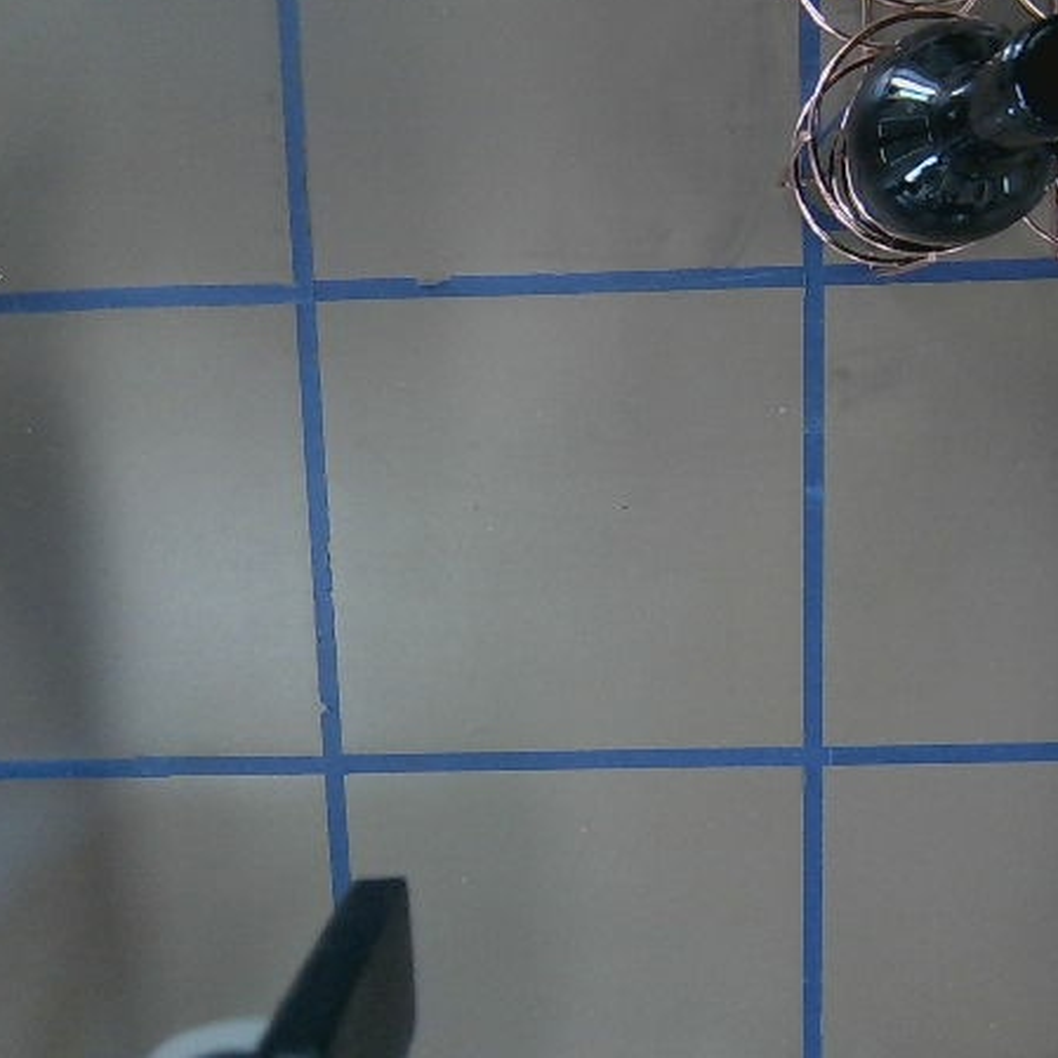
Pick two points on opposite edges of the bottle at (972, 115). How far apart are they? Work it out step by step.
Physical size ≈ 6.7 cm
Endpoints: (885, 55), (1056, 172)
Size in the image = sqrt((1056 - 885)^2 + (172 - 55)^2) = 207 px
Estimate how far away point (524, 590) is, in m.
0.543
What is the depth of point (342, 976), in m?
0.117
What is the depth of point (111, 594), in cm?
54.8
